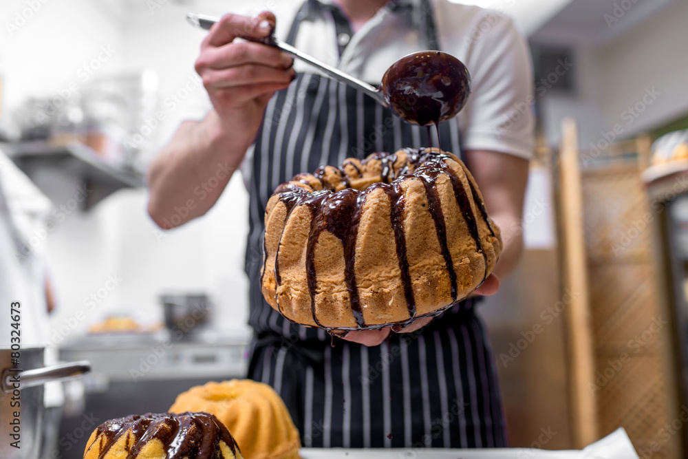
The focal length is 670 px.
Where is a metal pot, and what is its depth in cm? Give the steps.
Location: (185, 313)
Edge pixels: (164, 316), (209, 309)
Span in pixels = √((209 − 164)² + (316 − 309)²) = 46 px
Physical span ≈ 16.5 cm
Depth = focal length × physical span / span in pixels = 670 × 16.5 / 46 = 240.3 cm
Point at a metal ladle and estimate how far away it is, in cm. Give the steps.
Location: (401, 81)
Edge pixels: (188, 21), (467, 98)
Span in pixels = √((467 − 188)² + (98 − 21)²) = 289 px
Physical span ≈ 30.9 cm
Depth = focal length × physical span / span in pixels = 670 × 30.9 / 289 = 71.6 cm
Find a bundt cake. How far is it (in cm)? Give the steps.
Location: (376, 241)
Edge pixels: (263, 268), (488, 217)
Span in pixels = √((488 − 263)² + (268 − 217)²) = 231 px
Physical span ≈ 23.2 cm
Depth = focal length × physical span / span in pixels = 670 × 23.2 / 231 = 67.3 cm
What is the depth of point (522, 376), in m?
2.14
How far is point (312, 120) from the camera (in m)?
1.05
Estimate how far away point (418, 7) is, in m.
1.01
